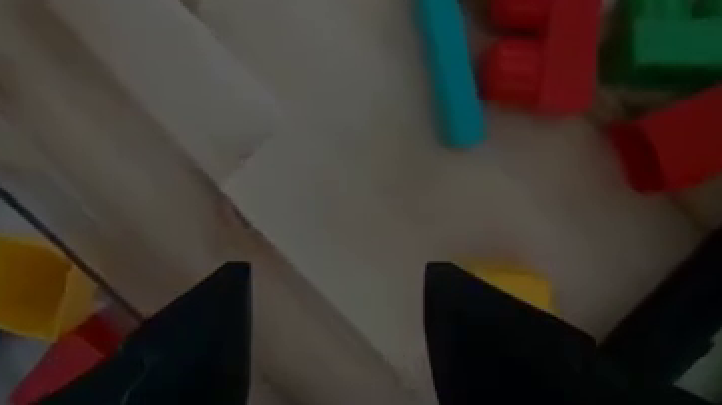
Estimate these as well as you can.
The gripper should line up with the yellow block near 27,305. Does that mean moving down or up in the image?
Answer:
down
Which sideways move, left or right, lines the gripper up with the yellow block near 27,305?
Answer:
left
